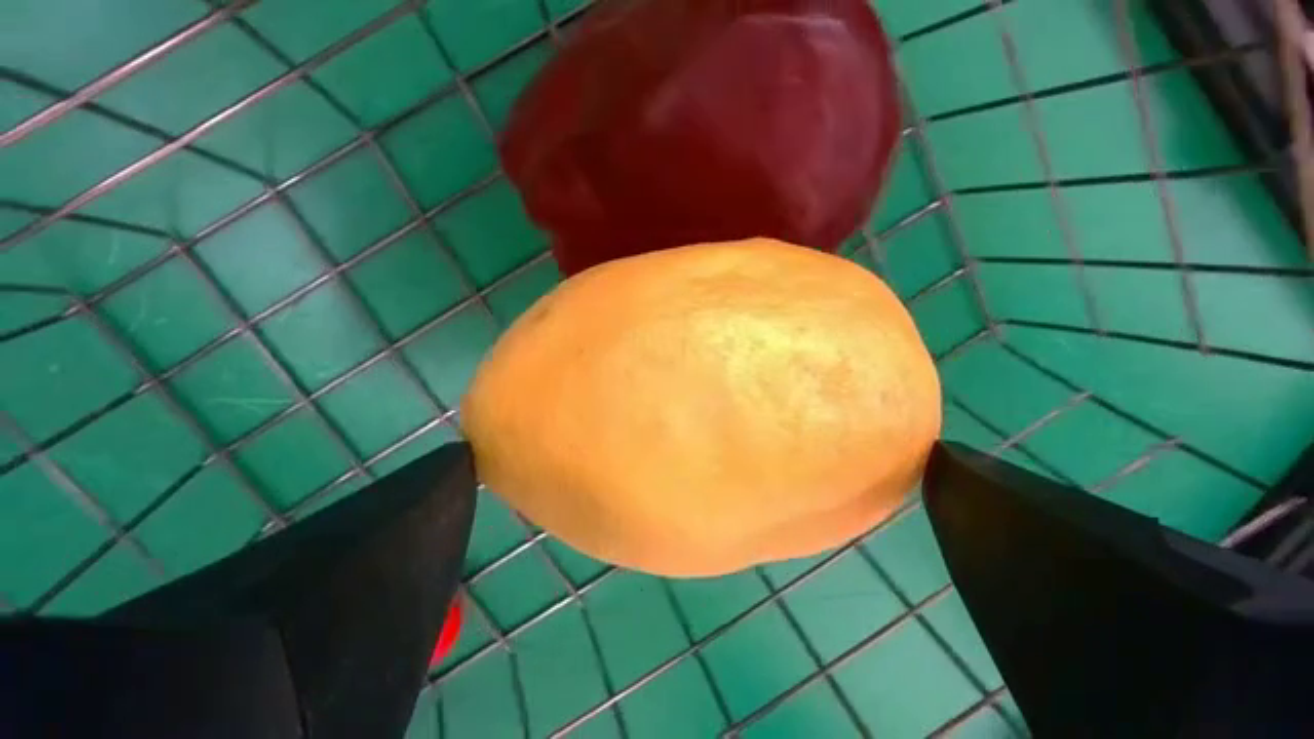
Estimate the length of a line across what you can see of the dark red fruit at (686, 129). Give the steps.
Real size ≈ 8.6 cm
Endpoints: (499, 145), (900, 111)
Size in the image = √((900 - 499)² + (145 - 111)²) = 402 px
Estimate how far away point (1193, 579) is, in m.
0.06
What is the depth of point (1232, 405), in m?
0.27
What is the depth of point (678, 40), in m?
0.13
